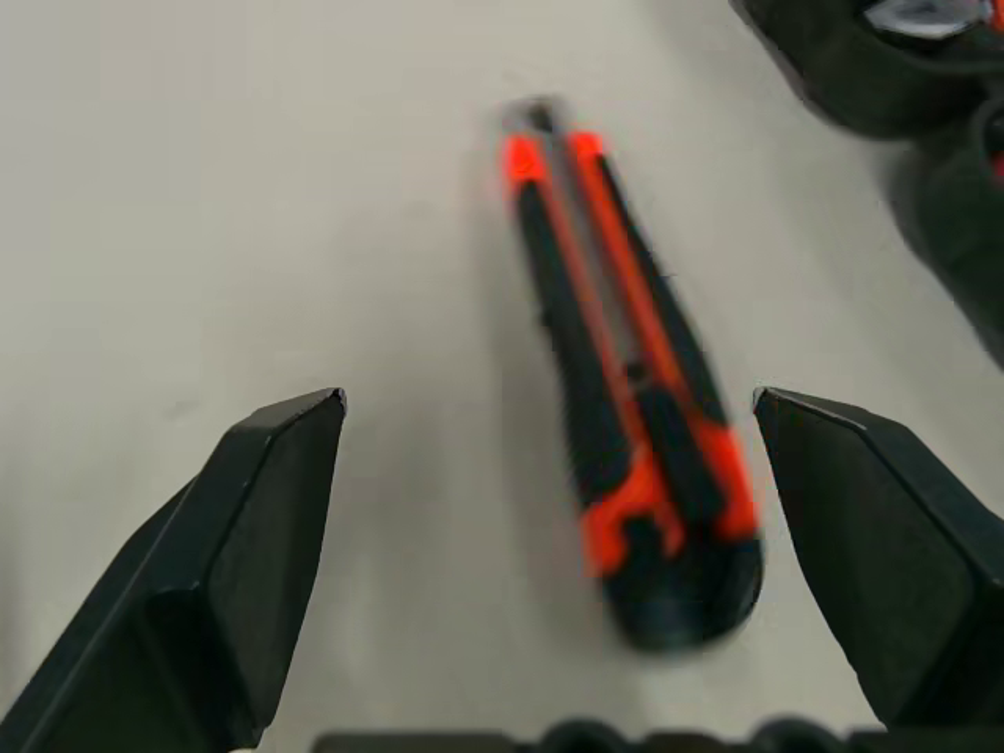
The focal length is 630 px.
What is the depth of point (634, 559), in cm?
12.6
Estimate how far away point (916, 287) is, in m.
0.175
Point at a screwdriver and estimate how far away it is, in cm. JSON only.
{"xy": [670, 518], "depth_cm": 12.9}
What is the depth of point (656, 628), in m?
0.121
